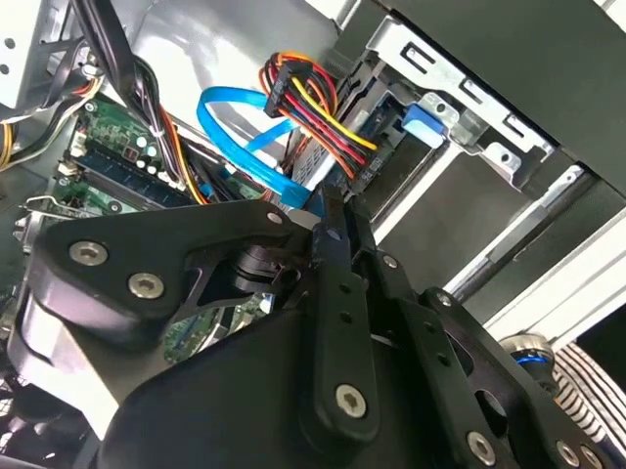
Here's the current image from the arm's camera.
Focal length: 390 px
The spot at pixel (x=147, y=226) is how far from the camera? 87 millimeters
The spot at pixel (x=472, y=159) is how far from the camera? 250 millimeters
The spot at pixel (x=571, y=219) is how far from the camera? 155 millimeters
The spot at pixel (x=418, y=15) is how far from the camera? 119 millimeters
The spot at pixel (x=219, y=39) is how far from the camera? 279 millimeters
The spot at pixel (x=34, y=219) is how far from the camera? 310 millimeters
